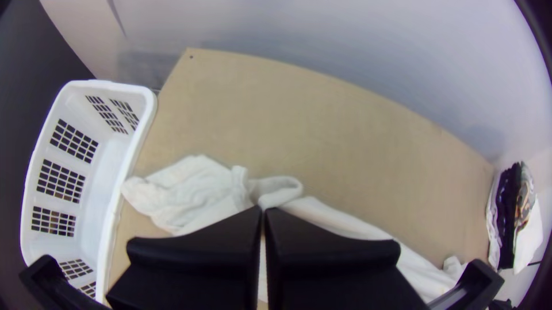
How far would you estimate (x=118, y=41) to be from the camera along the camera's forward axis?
0.499 m

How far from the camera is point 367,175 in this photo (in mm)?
291

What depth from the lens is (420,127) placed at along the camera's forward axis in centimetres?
32.8

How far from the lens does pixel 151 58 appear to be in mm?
577

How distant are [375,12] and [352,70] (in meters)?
0.186

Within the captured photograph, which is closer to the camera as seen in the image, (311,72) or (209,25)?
(311,72)

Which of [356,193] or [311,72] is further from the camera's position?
[311,72]

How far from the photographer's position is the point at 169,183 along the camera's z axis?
270 mm

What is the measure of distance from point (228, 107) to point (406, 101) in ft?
1.683

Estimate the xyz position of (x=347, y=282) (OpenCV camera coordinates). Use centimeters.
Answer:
(2.0, 2.9, 3.7)

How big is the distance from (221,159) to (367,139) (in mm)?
247

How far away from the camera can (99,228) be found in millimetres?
456

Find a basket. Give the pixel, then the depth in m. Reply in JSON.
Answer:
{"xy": [148, 99], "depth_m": 0.302}

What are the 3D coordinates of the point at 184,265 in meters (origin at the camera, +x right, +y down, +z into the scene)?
(-0.017, 0.024, 0.037)

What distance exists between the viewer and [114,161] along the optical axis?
51.6cm

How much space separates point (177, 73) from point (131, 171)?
20.6 cm

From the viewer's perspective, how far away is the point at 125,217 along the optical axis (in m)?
0.253

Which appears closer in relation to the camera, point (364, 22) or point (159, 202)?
point (159, 202)
